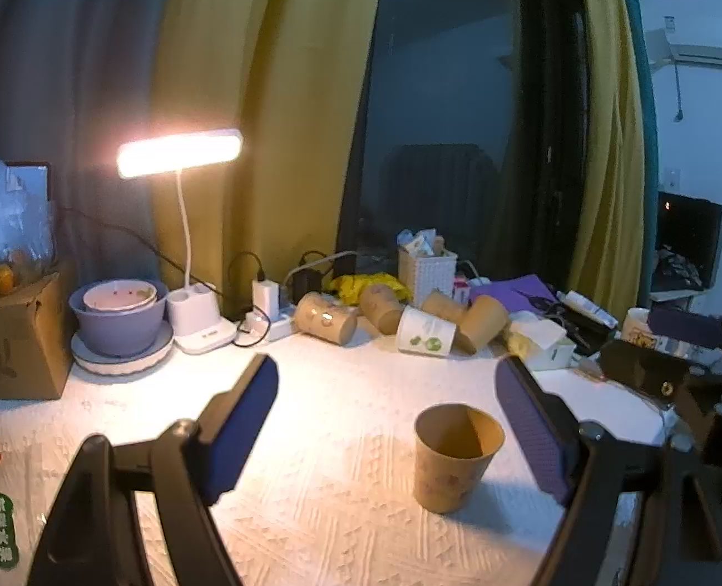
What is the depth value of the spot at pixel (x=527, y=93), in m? ~1.034 metres
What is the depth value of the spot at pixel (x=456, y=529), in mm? ~228 millimetres
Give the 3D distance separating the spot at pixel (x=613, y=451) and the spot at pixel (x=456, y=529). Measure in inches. ~9.1 inches
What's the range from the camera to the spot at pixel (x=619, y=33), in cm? ~70.8 centimetres
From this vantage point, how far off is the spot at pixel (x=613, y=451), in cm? ~6.1 centimetres
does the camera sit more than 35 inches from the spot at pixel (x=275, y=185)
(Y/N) N
